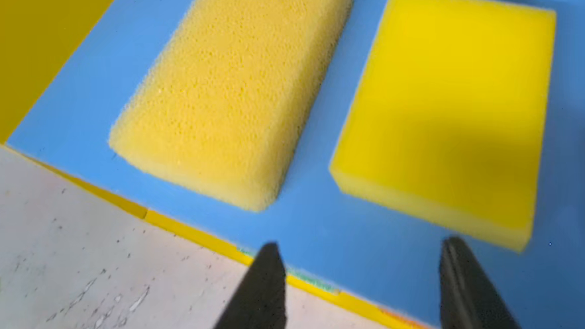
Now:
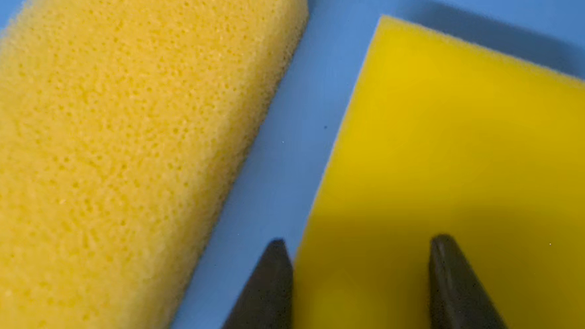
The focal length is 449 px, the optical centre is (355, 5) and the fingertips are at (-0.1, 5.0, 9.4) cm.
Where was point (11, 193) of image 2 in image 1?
[201, 94]
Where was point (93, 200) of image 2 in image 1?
[242, 94]
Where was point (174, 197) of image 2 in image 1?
[284, 87]
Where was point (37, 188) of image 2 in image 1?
[213, 91]
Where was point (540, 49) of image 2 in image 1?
out of view
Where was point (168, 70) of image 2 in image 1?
[273, 28]
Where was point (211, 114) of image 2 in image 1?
[298, 48]
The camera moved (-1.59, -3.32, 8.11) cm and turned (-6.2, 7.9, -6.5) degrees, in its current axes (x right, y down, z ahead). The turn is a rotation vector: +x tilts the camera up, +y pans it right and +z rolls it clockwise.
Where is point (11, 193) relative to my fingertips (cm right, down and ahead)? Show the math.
Same point in image 1: (201, 94)
Lens distortion: small
With the camera's turn undone = (201, 94) rotated by (6.2, -7.9, 6.5) degrees = (124, 26)
Disparity in y = 26 - 193 = -167 px
Pixels from centre = 26 - 5 = 21 px
Depth = (focal length * move down - pixels from centre * move ahead) / disparity = (449 * (-3.32) - 21 * 8.11) / (-167) = (-1490.68 - 170.31) / (-167) = -1660.99 / (-167) = 9.9 cm
Right of the camera ~ -7.7 cm
Down from the camera ~ 3.9 cm
From the fingertips = (right, down, depth) - fingertips = (-7.7, 3.9, 9.9) - (-0.1, 5.0, 9.4) = (-7.6, -1.1, 0.5) cm
Between the fingers? no
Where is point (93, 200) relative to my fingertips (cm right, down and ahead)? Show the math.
Same point in image 1: (242, 94)
Lens distortion: small
With the camera's turn undone = (242, 94) rotated by (6.2, -7.9, 6.5) degrees = (169, 30)
Disparity in y = 30 - 200 = -170 px
Pixels from centre = 30 - 5 = 25 px
Depth = (focal length * move down - pixels from centre * move ahead) / disparity = (449 * (-3.32) - 25 * 8.11) / (-170) = (-1490.68 - 202.75) / (-170) = -1693.43 / (-170) = 10.0 cm
Right of the camera ~ -5.8 cm
Down from the camera ~ 4.1 cm
From the fingertips = (right, down, depth) - fingertips = (-5.8, 4.1, 10.0) - (-0.1, 5.0, 9.4) = (-5.7, -0.9, 0.6) cm
Between the fingers? no
